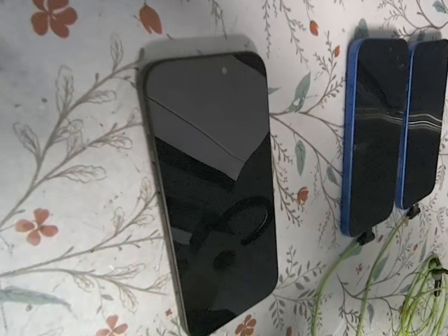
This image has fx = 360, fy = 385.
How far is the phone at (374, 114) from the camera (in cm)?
27.8
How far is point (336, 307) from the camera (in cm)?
31.7
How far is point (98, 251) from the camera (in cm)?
16.7
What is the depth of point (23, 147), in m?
0.139
